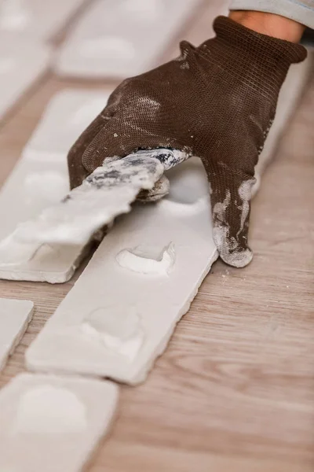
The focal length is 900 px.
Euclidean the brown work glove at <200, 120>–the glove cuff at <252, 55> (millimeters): 64
